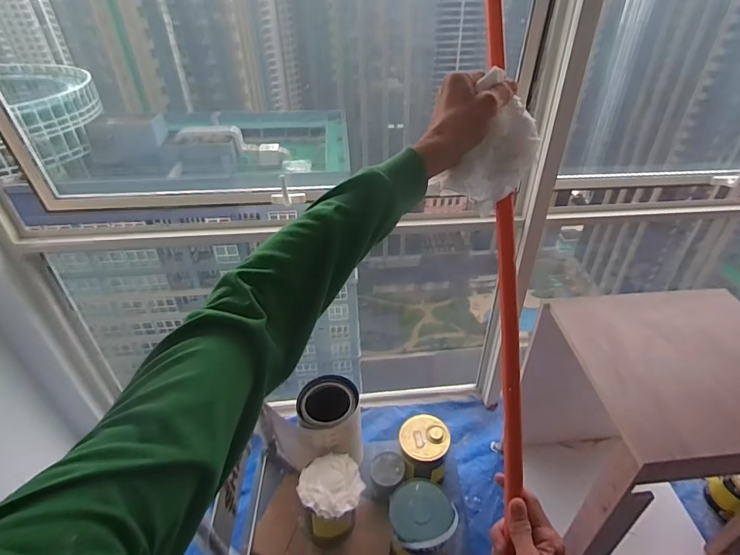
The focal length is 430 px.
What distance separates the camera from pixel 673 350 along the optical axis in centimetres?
110.7

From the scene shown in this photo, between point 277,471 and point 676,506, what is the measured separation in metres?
1.415

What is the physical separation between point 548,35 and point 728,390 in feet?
3.270

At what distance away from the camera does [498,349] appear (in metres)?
1.726

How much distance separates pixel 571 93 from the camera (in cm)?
105.7

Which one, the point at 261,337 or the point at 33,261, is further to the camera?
the point at 33,261

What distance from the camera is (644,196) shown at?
1663mm

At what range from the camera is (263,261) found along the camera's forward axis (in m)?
0.380

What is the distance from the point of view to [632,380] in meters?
1.046

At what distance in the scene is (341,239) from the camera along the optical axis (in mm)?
399

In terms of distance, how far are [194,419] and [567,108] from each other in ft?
3.759

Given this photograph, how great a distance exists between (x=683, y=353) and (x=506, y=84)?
102.6 cm

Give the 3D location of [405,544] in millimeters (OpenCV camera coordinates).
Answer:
(101, 723, 1200)

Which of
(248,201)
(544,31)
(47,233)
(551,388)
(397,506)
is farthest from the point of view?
(248,201)

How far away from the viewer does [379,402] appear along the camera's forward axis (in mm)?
1937

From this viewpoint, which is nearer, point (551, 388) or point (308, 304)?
point (308, 304)

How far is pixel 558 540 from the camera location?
1.480 feet

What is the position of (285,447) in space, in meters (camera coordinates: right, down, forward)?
(-0.296, 0.605, 1.589)

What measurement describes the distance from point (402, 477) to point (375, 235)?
1198mm

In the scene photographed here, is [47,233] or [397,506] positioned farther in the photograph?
[47,233]

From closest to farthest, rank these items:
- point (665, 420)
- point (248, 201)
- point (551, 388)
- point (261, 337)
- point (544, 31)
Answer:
point (261, 337) → point (665, 420) → point (544, 31) → point (551, 388) → point (248, 201)

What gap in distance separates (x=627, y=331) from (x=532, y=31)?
34.10 inches

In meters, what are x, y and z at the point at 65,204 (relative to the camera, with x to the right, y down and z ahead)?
(-0.978, -0.238, 1.443)
